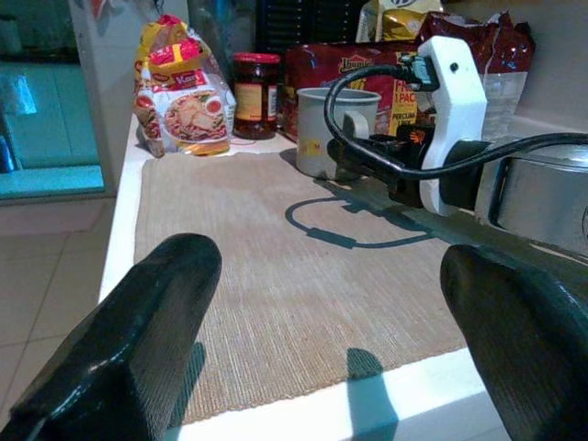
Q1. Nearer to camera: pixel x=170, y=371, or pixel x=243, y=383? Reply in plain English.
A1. Pixel x=170, y=371, by the look of it.

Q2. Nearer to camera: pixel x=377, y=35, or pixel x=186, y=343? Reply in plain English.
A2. Pixel x=186, y=343, by the look of it.

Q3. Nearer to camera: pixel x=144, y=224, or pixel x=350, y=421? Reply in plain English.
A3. Pixel x=350, y=421, by the look of it.

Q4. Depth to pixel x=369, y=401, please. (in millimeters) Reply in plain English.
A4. I'd say 147 mm.

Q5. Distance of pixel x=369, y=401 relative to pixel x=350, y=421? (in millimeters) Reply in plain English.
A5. My estimate is 12 mm.

